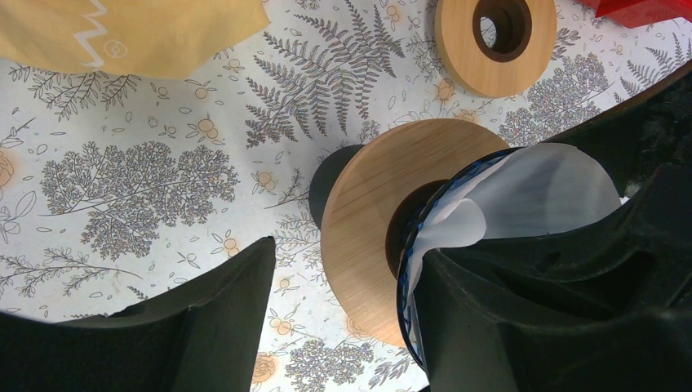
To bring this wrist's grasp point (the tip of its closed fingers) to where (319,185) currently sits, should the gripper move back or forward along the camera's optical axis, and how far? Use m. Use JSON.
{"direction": "forward", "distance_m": 0.134}

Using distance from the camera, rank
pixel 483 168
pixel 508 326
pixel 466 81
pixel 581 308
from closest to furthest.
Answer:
pixel 508 326
pixel 581 308
pixel 483 168
pixel 466 81

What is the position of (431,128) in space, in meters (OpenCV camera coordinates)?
(0.040, -0.034, 0.166)

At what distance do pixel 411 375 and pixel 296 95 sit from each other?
29.8 cm

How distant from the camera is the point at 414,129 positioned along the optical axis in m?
0.164

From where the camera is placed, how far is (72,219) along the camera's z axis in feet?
0.826

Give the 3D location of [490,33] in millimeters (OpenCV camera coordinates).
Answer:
(135, -157, 327)

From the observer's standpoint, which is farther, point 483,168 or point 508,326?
point 483,168

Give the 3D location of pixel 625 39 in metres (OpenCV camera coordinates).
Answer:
(0.301, -0.174, 0.376)

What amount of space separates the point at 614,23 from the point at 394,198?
379 millimetres

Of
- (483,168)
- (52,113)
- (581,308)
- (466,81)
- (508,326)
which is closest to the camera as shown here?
(508,326)

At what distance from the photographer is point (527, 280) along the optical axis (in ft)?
0.367

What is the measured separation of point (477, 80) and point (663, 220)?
26.5 centimetres

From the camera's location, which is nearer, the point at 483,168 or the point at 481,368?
the point at 481,368

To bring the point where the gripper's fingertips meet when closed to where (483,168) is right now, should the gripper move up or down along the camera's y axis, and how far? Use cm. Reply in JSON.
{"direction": "up", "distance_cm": 3.0}

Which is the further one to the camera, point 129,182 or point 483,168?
point 129,182

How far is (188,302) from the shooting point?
0.079 m

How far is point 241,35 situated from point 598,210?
0.242m

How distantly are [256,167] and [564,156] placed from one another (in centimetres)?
22.1

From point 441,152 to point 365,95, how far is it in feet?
0.495

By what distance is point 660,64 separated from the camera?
0.397 meters

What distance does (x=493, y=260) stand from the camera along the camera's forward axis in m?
0.131

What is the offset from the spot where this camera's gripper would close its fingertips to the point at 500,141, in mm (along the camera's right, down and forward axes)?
(80, -48, 29)

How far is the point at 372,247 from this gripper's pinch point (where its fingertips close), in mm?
23

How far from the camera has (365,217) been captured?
16.3cm

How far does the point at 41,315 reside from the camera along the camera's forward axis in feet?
0.838

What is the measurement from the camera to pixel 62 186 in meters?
0.247
